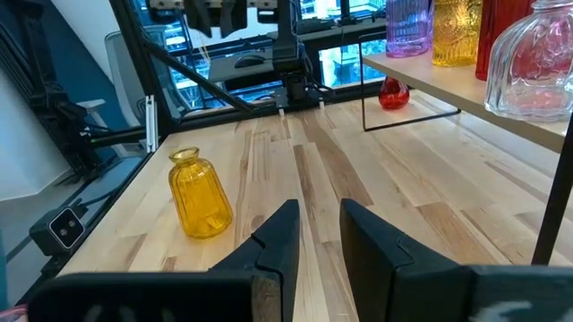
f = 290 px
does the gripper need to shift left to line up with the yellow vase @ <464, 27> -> No
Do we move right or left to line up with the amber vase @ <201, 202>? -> Left!
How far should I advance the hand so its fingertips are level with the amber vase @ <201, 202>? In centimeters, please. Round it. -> Approximately 22 cm.
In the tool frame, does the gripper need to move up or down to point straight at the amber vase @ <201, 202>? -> It's down.
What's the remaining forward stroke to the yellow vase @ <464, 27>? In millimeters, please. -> Close to 273 mm.
